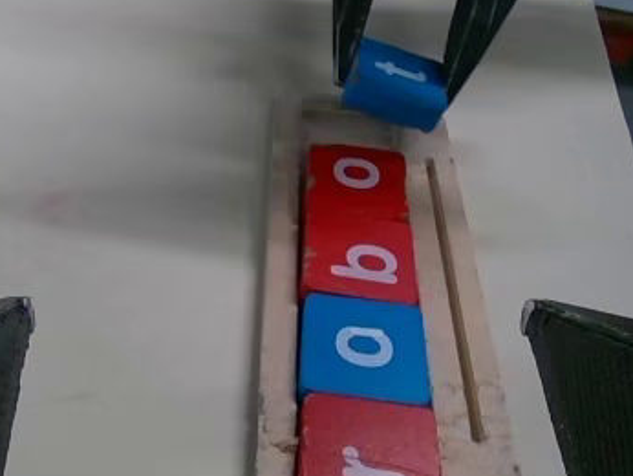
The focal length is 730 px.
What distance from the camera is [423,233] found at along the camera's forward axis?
23.2cm

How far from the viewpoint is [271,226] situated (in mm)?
225

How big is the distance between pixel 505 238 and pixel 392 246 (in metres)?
0.046

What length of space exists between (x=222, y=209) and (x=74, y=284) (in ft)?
0.179

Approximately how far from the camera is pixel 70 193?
0.732ft

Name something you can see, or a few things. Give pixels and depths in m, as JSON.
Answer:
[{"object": "wooden tray", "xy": [491, 432], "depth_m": 0.184}]

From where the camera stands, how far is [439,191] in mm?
247

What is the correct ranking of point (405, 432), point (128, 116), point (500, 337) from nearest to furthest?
point (405, 432) < point (500, 337) < point (128, 116)

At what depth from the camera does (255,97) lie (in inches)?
10.81

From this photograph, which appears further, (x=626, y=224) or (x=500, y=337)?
(x=626, y=224)

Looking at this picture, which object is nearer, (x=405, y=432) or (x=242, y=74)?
(x=405, y=432)

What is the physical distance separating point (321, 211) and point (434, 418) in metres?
0.072

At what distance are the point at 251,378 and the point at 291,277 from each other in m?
0.034

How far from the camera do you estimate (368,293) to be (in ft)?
0.657

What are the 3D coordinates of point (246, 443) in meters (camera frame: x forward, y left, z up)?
(0.174, 0.017, -0.050)

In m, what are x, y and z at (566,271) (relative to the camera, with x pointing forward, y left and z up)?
(0.235, -0.076, -0.011)

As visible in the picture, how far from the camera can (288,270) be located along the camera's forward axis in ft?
0.691

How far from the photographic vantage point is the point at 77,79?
266 mm
